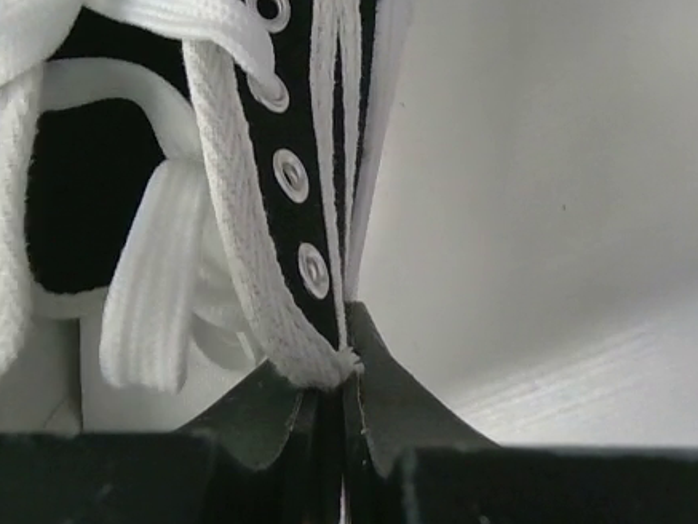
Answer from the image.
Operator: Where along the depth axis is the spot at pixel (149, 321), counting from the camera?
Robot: Somewhere near 0.10 m.
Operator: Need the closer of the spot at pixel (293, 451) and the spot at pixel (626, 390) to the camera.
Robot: The spot at pixel (293, 451) is nearer.
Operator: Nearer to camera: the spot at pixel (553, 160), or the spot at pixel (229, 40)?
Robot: The nearer one is the spot at pixel (229, 40).
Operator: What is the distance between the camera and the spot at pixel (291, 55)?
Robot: I'd say 0.10 m.
